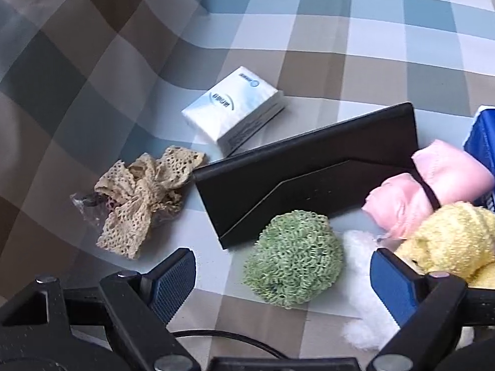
Prompt: Which way, left or right, should the pink roll be dragged across the image to reach the white tissue packet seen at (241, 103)?
A: right
B: left
Response: B

Prompt: How far should the black case seen at (324, 170) move left/right, up/down and forward/back, in the camera's frame, to reach where the pink roll seen at (399, 206) is?
A: 48 mm right, then 24 mm up, then 22 mm back
B: 48 mm left, then 24 mm down, then 22 mm back
C: 48 mm right, then 24 mm down, then 22 mm back
D: 48 mm left, then 24 mm up, then 22 mm back
Response: C

Prompt: Given that the pink roll won't move, must the checked cloth seen at (69, 58) go left or right to reach it?
A: right
B: left
Response: A

Prompt: To place the green knitted ball at the checked cloth seen at (69, 58), which direction across the image would it travel, left or right?
A: right
B: left
Response: B

Prompt: Is the 39 mm opening of the gripper wide enough for the green knitted ball?
A: No
B: Yes
Response: A

Prompt: Toward the pink roll, does the checked cloth seen at (69, 58) need to move up or down in the image?
A: down
B: up
Response: A

Prompt: Which is it in the photo: is the green knitted ball up or down from the checked cloth seen at (69, 58)?
A: down
B: up
Response: A

